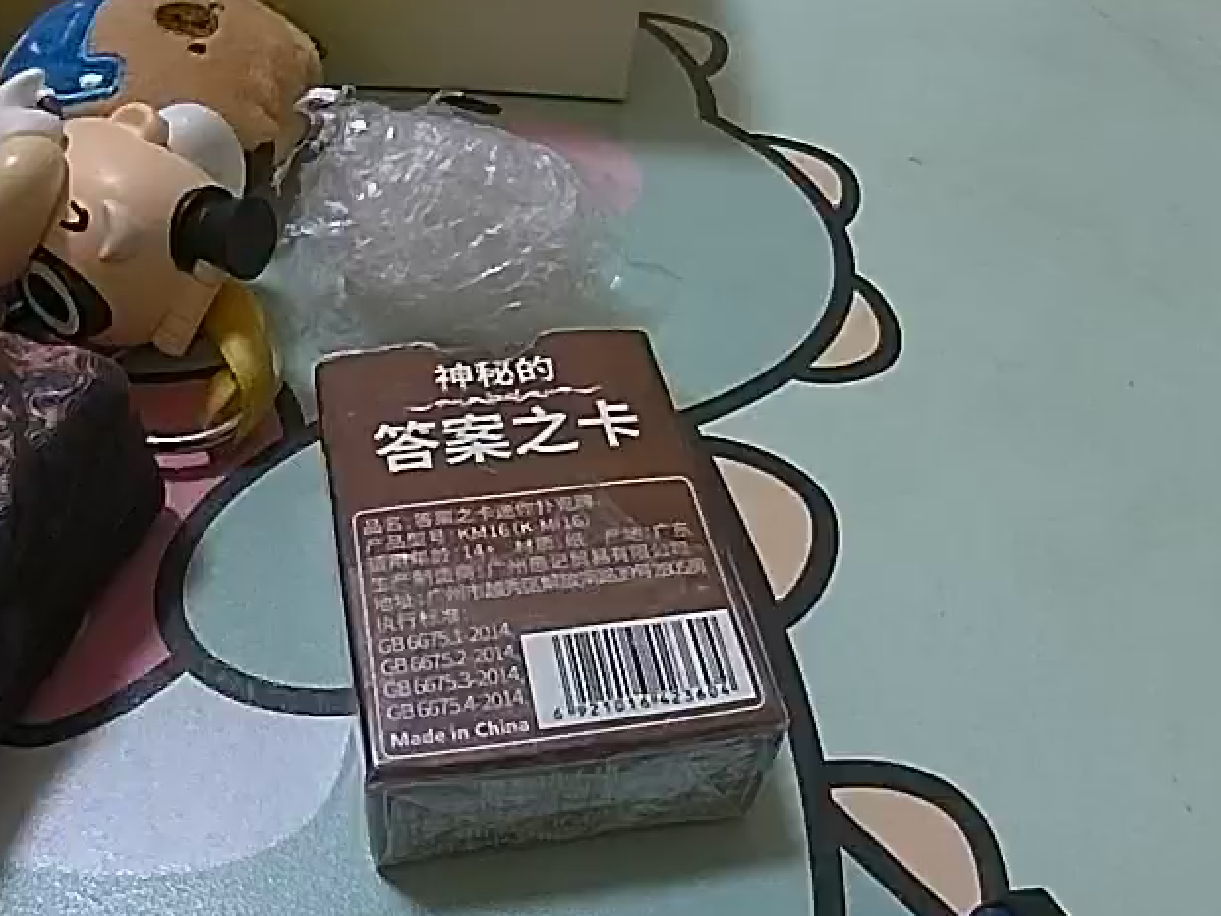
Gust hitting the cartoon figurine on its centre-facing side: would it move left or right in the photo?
left
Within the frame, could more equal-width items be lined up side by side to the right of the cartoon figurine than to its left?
yes
